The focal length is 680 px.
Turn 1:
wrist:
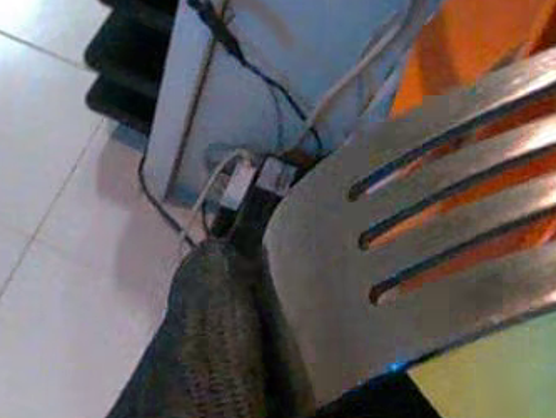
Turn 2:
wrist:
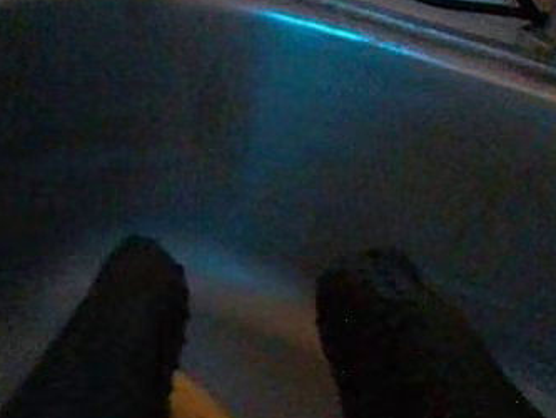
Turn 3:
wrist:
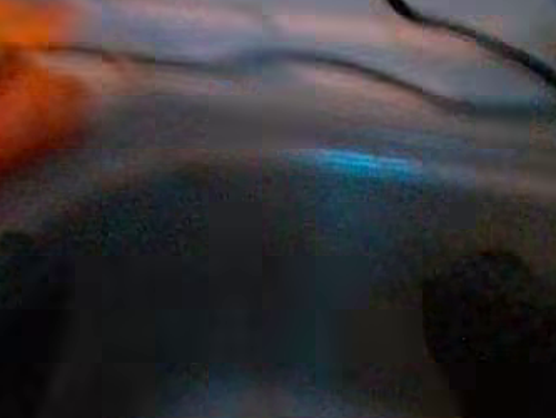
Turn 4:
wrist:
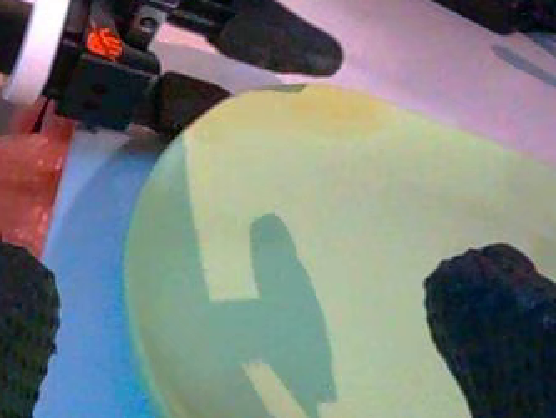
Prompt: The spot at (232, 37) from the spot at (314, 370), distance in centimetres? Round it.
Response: 12

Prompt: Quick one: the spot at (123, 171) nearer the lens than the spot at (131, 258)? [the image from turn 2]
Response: No.

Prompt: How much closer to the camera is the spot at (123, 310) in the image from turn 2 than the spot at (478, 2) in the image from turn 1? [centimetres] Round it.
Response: 29

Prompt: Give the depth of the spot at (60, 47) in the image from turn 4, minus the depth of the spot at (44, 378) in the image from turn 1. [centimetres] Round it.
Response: -55

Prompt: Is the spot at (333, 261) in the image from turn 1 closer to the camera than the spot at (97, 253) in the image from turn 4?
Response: Yes.

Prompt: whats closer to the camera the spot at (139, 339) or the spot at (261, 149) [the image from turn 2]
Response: spot at (139, 339)

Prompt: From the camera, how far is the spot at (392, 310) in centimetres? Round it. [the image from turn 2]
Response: 8

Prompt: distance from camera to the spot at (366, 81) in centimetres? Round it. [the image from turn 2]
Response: 33

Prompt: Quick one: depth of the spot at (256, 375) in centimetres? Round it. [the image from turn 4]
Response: 17

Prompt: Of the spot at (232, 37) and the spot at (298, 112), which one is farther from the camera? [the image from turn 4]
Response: spot at (298, 112)

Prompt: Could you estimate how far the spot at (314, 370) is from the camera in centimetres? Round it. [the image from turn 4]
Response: 18

